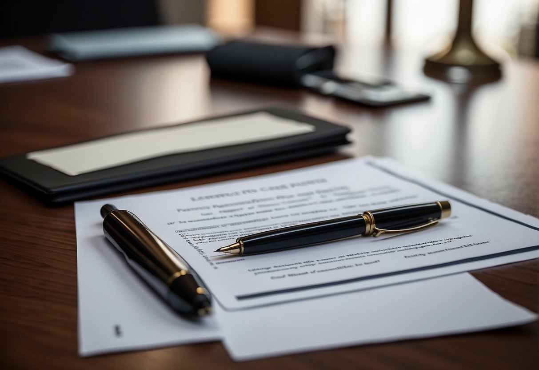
- Which sits further from the lens, the gray folder in background or the pen barrel at pixel [303, 235]?
- The gray folder in background.
- What's the camera's distance to the spot at pixel [369, 240]? Spell it out.
- Fifty-five centimetres.
- I'd like the distance from the camera to the pen clip. Spell it out.
- Fifty-six centimetres.
- camera to the black fountain pen at pixel [343, 228] distance pls
Spell it out.
- Fifty-four centimetres.
- Estimate the distance from the camera to the spot at pixel [461, 284]. Spell it out.
- Fifty centimetres.
- Let me know the depth of the spot at pixel [117, 290]. Spell it out.
- Fifty centimetres.
- Please report the distance between the lens and the spot at pixel [190, 55]. Spell it out.
- One hundred twenty centimetres.
- What is the direct line distance between the black fountain pen at pixel [343, 228] and the gray folder in background at pixel [132, 41]? Spell it out.
- Seventy-seven centimetres.
